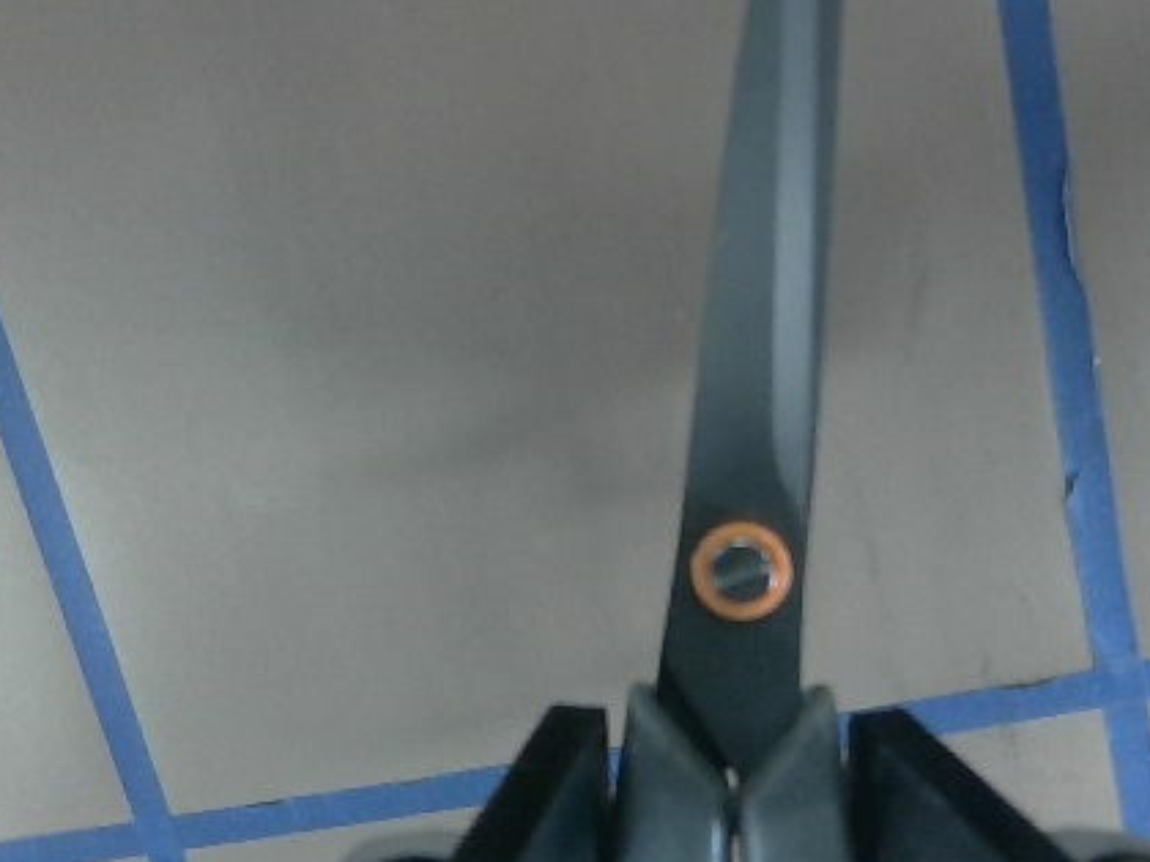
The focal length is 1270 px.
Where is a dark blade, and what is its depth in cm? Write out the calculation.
Location: (732, 644)
Endpoints: (713, 264), (823, 270)
Apparent span = sqrt((823 - 713)**2 + (270 - 264)**2) = 110 px
True span ~ 1.2 cm
Depth = focal length * true span / apparent span = 1270 * 1.2 / 110 = 13.9 cm
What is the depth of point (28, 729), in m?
0.32
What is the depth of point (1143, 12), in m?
0.26
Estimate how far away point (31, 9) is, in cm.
28.0
